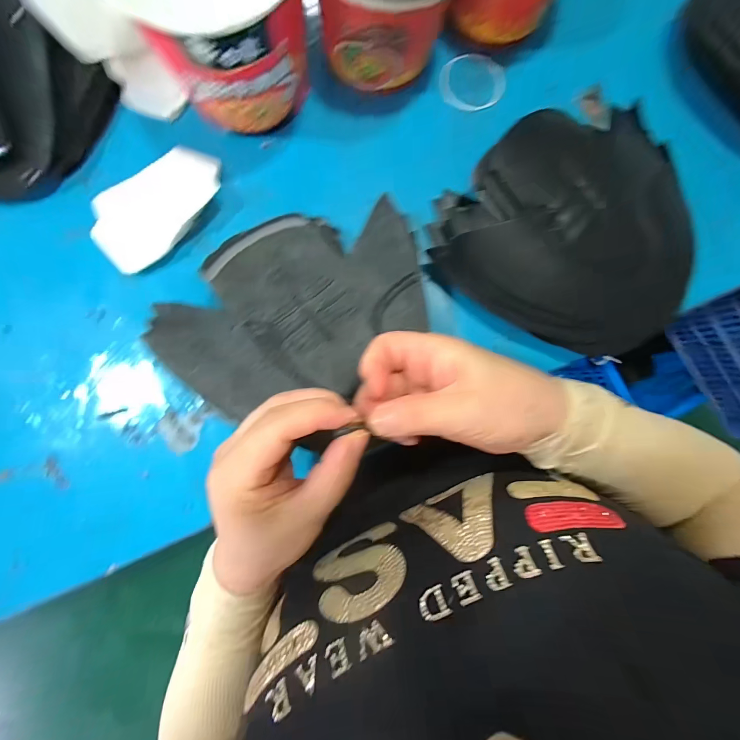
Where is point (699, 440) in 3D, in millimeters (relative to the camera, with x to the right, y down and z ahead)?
(246, 53, 249)

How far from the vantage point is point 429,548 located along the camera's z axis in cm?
19.5

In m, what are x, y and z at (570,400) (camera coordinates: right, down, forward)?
(0.117, 0.018, 0.195)

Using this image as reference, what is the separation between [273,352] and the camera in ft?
0.815

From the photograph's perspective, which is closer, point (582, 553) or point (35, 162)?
point (582, 553)

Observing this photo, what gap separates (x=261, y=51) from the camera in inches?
8.44

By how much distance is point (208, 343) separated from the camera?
247 millimetres

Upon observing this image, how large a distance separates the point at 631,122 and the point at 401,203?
0.719 ft

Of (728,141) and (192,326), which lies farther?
(728,141)

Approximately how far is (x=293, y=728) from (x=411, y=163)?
42.0 centimetres

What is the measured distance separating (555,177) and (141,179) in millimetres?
332

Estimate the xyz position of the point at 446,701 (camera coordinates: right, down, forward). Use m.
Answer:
(0.033, 0.143, 0.144)

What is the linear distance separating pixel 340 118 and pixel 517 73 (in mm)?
172

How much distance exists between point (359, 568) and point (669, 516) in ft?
0.716

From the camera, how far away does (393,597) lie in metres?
0.183

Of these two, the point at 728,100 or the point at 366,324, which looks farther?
the point at 728,100

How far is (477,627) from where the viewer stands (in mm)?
159

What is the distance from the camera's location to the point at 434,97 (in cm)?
31.1

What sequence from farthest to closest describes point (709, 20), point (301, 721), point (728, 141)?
point (728, 141)
point (709, 20)
point (301, 721)

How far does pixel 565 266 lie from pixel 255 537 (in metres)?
0.305

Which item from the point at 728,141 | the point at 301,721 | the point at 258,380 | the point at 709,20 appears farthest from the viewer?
the point at 728,141

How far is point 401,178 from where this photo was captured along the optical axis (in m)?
0.336

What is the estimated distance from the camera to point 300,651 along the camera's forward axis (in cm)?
18.0
